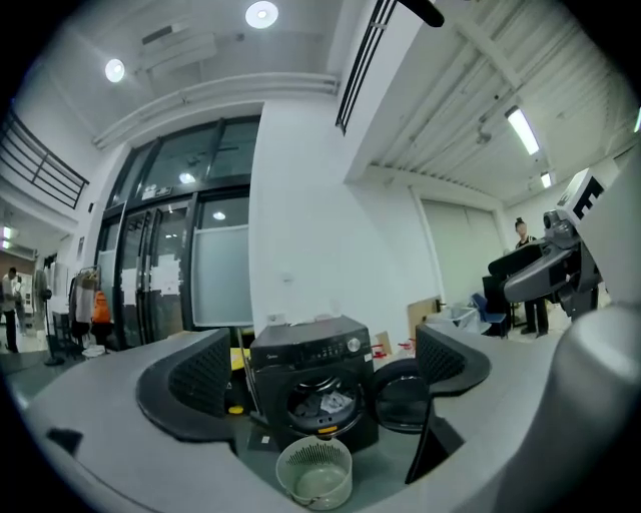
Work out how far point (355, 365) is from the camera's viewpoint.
65.1 centimeters.

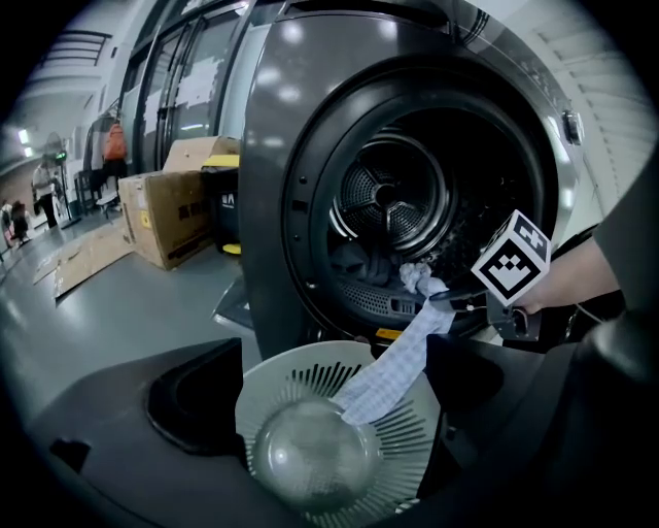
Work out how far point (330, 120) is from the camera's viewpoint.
12.6 centimeters.

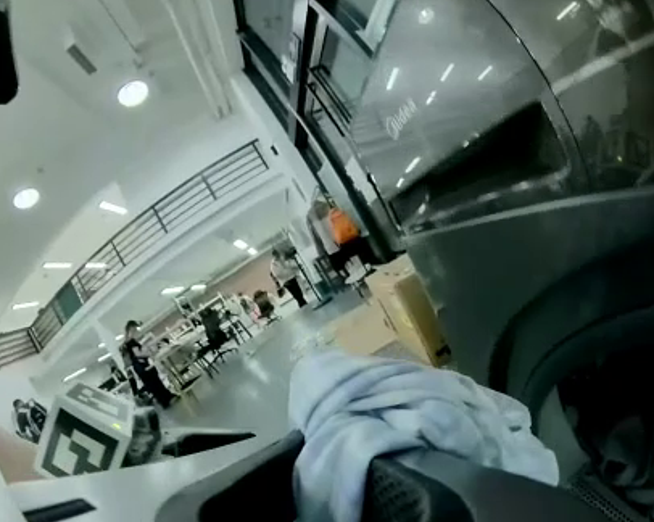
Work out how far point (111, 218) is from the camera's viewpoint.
423.6 centimeters.

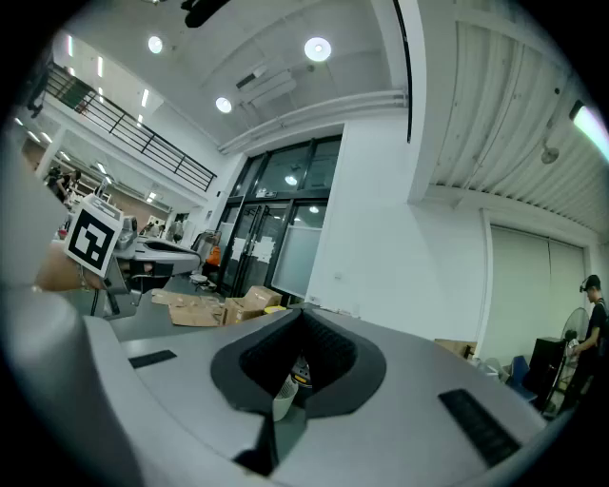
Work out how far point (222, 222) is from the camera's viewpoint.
406.6 centimeters.

